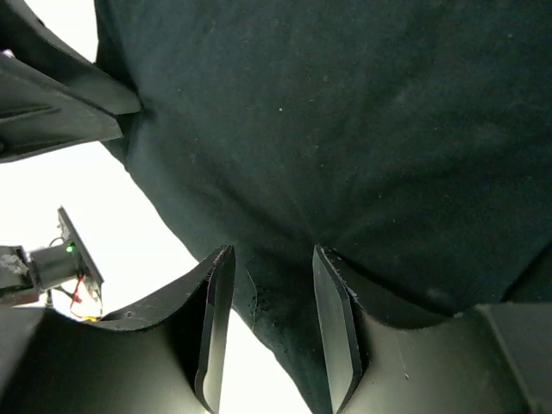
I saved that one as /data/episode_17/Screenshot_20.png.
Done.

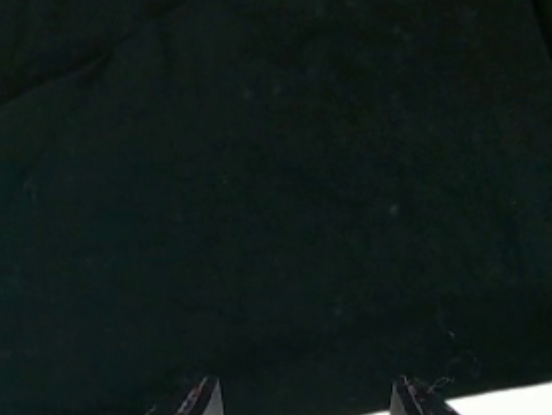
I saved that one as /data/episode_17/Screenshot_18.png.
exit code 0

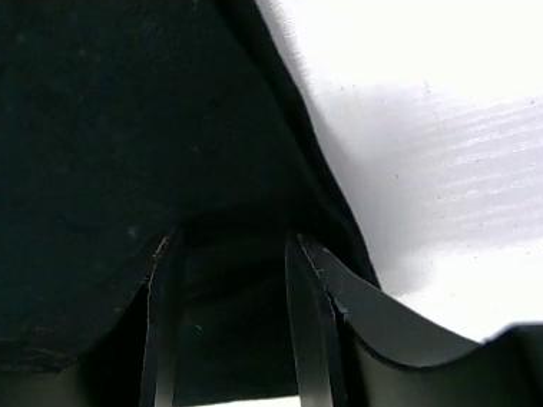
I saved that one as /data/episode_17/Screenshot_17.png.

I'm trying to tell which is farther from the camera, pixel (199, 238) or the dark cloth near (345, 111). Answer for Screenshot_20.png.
Pixel (199, 238)
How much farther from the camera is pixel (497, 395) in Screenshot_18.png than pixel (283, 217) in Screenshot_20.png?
7.8 centimetres
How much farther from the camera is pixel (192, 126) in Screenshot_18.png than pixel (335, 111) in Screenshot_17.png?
10.4 centimetres
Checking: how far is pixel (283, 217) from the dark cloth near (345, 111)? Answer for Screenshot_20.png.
5.8 centimetres
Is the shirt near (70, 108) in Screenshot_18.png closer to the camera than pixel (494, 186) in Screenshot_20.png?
No
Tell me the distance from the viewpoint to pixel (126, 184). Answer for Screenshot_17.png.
15.5 centimetres
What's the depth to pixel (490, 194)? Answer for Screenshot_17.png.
14.3 centimetres
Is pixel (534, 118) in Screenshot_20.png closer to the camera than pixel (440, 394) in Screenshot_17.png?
No
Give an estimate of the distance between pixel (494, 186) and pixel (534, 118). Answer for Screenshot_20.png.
2.0 centimetres
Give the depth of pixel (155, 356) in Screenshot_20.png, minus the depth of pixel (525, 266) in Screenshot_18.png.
-17.1 centimetres
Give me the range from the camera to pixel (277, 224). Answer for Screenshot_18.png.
24.3 centimetres
